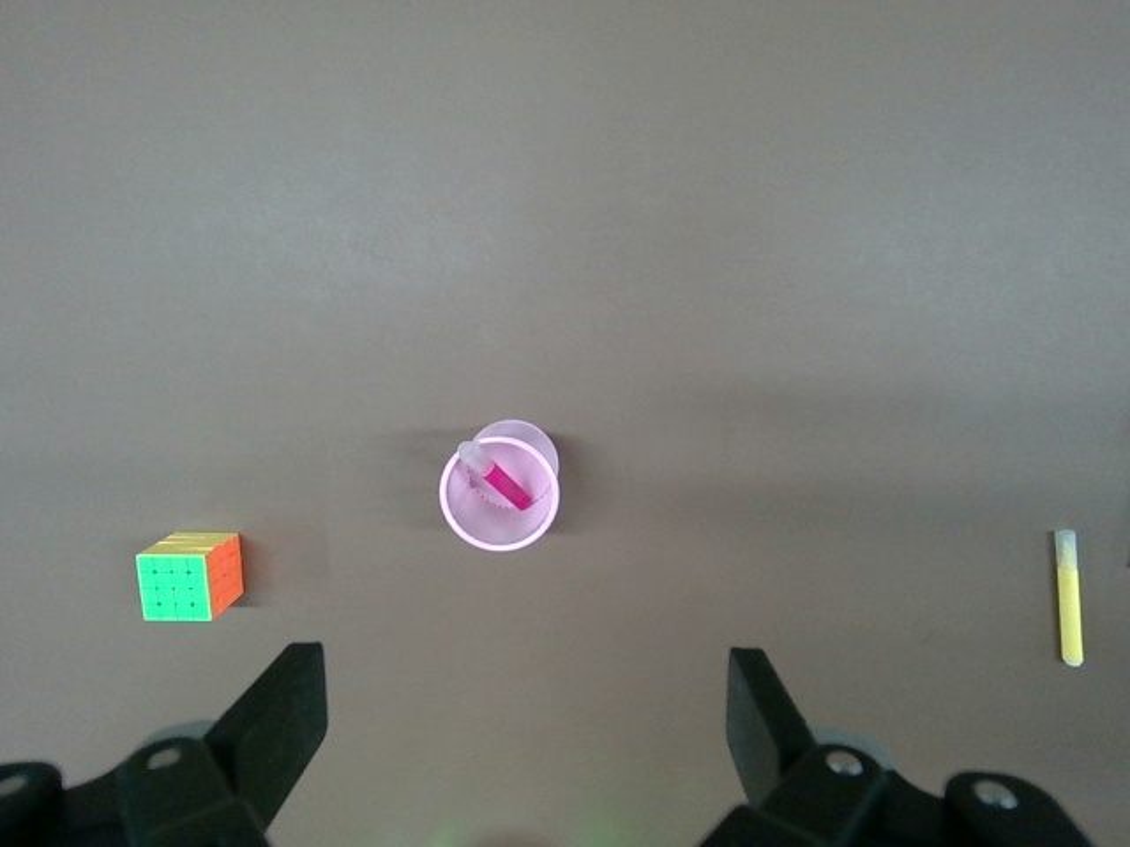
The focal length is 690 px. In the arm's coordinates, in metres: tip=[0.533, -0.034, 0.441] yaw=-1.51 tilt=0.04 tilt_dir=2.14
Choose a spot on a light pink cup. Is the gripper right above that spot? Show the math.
Light pink cup: at (484, 519)
Where the gripper would land: (578, 445)
Error right in the image ~ -0.077 m
Error up in the image ~ -0.054 m
Image right, in the arm's axes = (cos(yaw), sin(yaw)) = (cos(-1.51), sin(-1.51)) = (0.061, -0.998)
Image up, in the arm's axes = (-sin(yaw), cos(yaw)) = (0.998, 0.061)
Move = error right * image right + error up * image up = -0.077 * (0.061, -0.998) + (-0.054) * (0.998, 0.061) = (-0.059, 0.074) m
New position = tip + move = (0.533, -0.034) + (-0.059, 0.074) = (0.474, 0.040) m
Length of the move = sqrt((-0.059)**2 + 0.074**2) = 0.095 m
Lined up (within 0.02 m)? 0.095 >= 0.02, so no
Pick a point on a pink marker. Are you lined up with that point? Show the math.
Pink marker: at (472, 454)
Where the gripper would land: (578, 445)
Error right in the image ~ -0.078 m
Error up in the image ~ 0.007 m
Image right, in the arm's axes = (cos(yaw), sin(yaw)) = (cos(-1.51), sin(-1.51)) = (0.061, -0.998)
Image up, in the arm's axes = (-sin(yaw), cos(yaw)) = (0.998, 0.061)
Move = error right * image right + error up * image up = -0.078 * (0.061, -0.998) + 0.007 * (0.998, 0.061) = (0.002, 0.078) m
New position = tip + move = (0.533, -0.034) + (0.002, 0.078) = (0.535, 0.044) m
Length of the move = sqrt(0.002**2 + 0.078**2) = 0.078 m
Lined up (within 0.02 m)? 0.078 >= 0.02, so no
